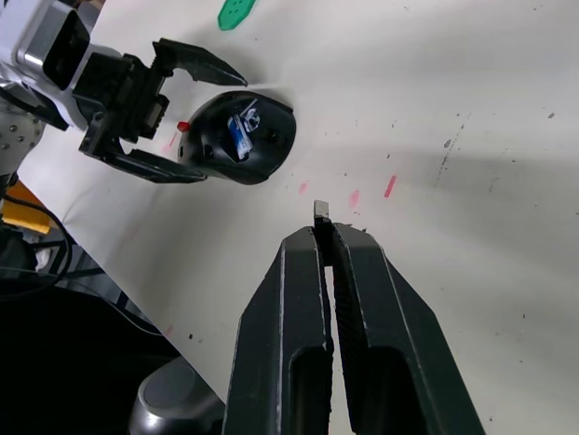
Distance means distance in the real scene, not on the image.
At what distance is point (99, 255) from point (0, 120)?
0.138 metres

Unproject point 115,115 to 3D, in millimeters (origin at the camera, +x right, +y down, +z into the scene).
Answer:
(-116, -68, 241)

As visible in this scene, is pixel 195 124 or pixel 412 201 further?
pixel 195 124

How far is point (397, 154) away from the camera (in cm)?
17.8

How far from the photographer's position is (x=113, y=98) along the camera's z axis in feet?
0.776

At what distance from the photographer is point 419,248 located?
0.156 metres

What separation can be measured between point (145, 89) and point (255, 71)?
83mm

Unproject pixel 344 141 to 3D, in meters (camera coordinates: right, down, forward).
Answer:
(0.031, -0.043, 0.202)

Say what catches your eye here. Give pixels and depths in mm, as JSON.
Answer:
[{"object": "matt green scalloped disc", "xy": [236, 9], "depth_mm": 322}, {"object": "tiny silvery metal receiver", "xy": [321, 210], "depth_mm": 113}]

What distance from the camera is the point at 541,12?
0.508 ft

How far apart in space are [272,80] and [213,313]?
166 mm

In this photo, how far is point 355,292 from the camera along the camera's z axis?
69 mm

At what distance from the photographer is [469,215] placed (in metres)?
0.147

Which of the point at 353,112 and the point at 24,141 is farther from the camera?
the point at 24,141

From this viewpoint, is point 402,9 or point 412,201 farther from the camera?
point 402,9

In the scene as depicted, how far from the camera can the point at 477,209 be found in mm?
146

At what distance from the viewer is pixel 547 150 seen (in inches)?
5.38

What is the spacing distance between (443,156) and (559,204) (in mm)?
49
